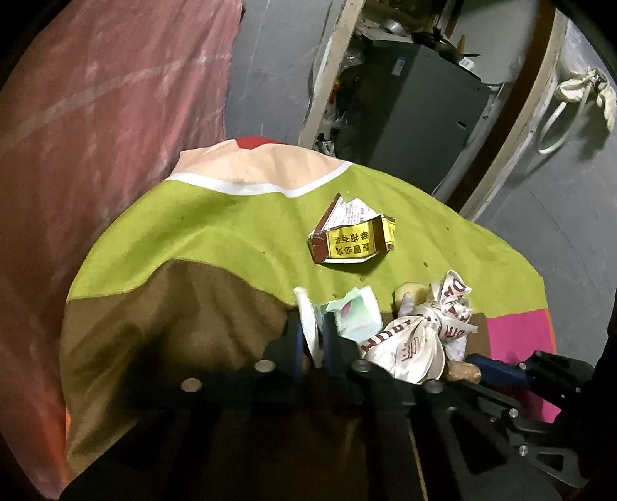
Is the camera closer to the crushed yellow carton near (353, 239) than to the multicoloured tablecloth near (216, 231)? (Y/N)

N

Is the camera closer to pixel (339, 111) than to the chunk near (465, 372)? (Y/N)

N

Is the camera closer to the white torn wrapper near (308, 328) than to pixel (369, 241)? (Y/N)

Y

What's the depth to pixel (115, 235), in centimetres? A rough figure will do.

around 9 centimetres

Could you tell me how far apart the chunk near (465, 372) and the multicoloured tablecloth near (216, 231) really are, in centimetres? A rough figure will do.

around 18 centimetres

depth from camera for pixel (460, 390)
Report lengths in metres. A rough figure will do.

around 0.10 metres

